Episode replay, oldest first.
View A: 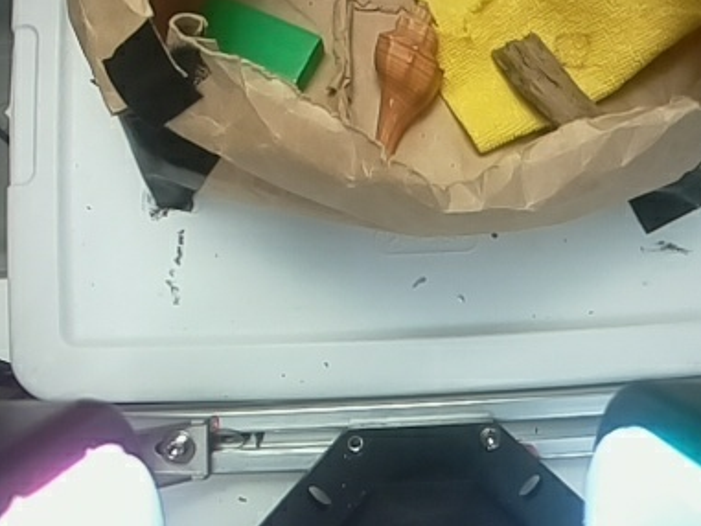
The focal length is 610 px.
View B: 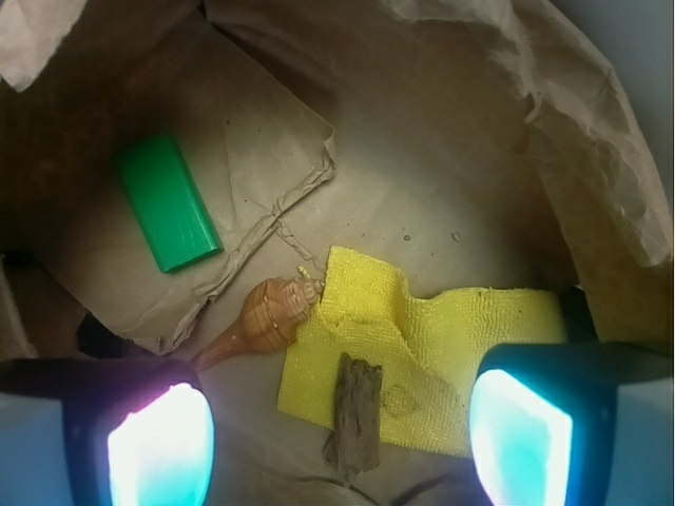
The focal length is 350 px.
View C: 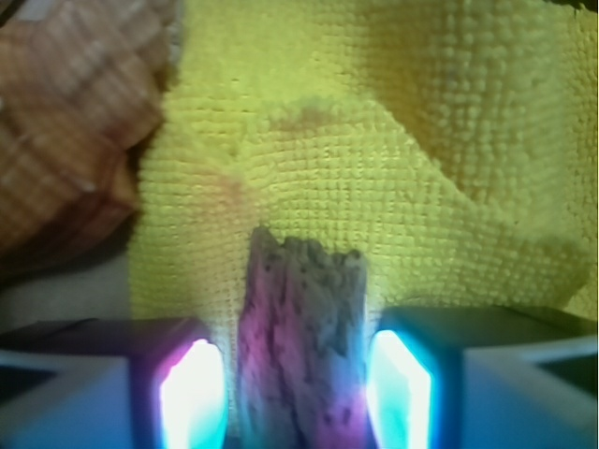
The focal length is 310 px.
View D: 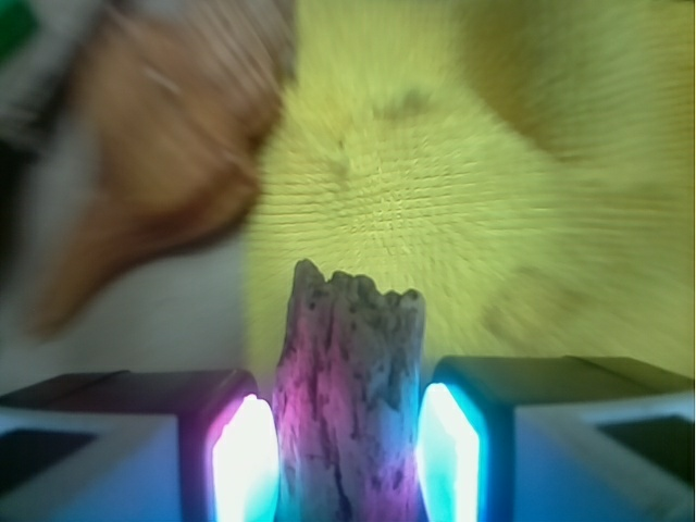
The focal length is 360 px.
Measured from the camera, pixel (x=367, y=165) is 0.071 metres away.
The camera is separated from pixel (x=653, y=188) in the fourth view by 0.065 metres.
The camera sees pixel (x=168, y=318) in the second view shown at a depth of 0.170 metres.
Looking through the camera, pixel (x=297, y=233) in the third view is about 0.054 metres away.
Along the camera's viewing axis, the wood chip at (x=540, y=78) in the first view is 0.267 metres out.
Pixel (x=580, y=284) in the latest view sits 0.070 metres from the camera.
